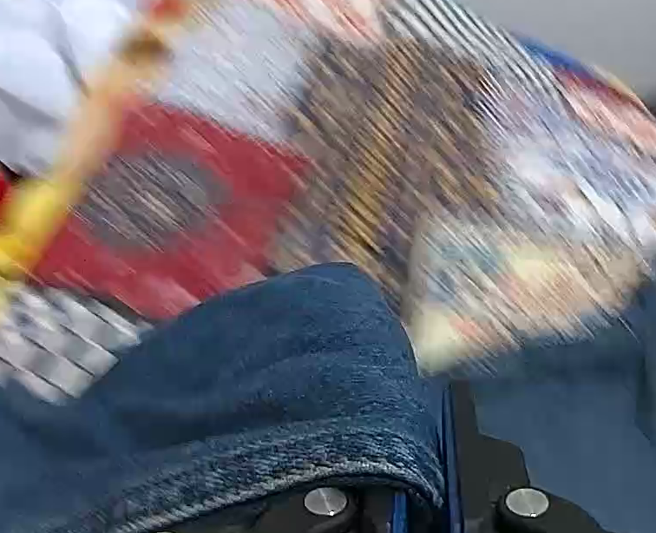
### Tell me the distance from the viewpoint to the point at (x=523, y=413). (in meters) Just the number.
0.263

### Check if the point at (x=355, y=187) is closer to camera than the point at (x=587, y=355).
no

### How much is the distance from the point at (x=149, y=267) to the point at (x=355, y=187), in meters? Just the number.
0.156

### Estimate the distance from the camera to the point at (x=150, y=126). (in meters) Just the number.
0.407

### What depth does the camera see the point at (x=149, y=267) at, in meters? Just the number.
0.308

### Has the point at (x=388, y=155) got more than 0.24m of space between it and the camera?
yes

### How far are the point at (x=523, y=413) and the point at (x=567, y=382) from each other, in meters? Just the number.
0.033

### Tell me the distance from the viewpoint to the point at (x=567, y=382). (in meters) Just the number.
0.271

